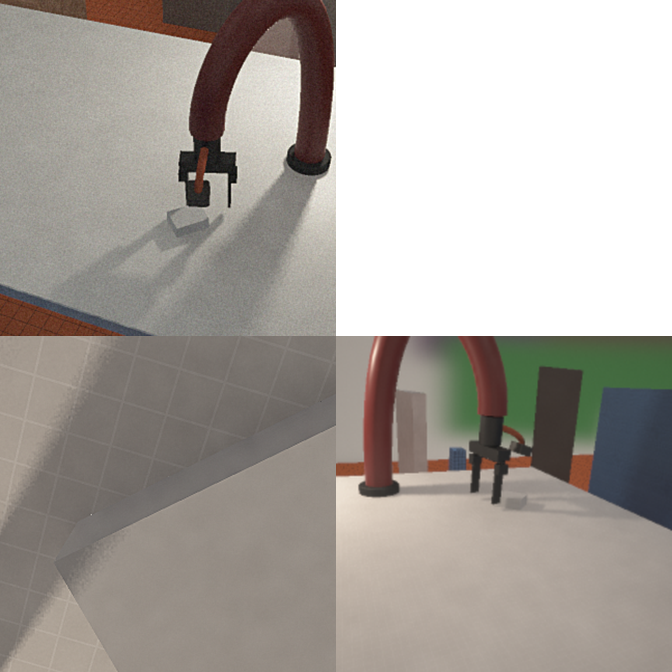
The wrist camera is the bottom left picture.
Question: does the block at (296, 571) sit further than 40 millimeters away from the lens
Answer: Yes.

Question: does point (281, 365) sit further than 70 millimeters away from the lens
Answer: Yes.

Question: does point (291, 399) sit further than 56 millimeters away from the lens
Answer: Yes.

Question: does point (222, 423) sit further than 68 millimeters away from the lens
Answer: Yes.

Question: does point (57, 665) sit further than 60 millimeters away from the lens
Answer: Yes.

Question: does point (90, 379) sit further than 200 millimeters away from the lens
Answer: No.

